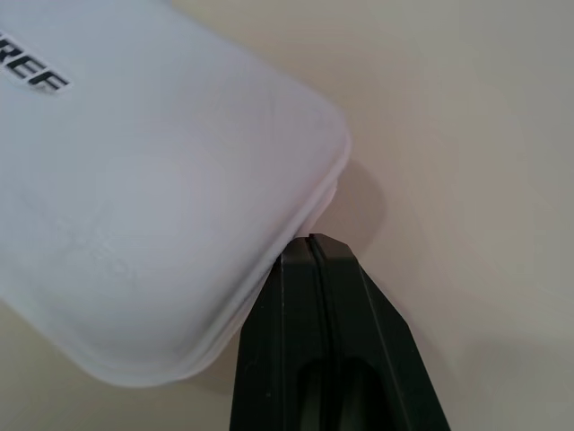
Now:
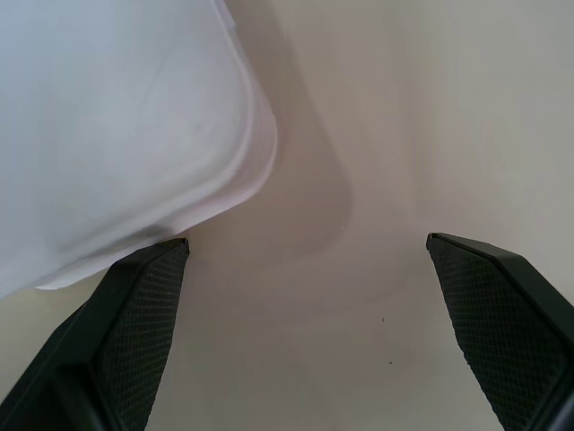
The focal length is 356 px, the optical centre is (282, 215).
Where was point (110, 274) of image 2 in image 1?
on the gripper
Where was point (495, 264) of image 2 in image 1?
on the gripper
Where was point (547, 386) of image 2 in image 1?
on the gripper
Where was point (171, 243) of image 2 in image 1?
on the gripper
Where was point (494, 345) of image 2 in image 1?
on the gripper
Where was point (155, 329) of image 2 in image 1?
on the gripper
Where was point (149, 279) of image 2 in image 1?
on the gripper
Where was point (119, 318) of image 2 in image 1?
on the gripper
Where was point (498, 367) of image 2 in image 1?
on the gripper
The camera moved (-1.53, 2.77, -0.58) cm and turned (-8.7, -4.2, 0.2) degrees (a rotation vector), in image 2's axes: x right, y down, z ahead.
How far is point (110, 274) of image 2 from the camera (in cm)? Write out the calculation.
Match in image 1: it moves with the camera, so can't triangulate
Estimated depth ≈ 7.0 cm
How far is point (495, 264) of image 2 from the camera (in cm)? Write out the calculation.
Match in image 1: it moves with the camera, so can't triangulate
Estimated depth ≈ 7.1 cm
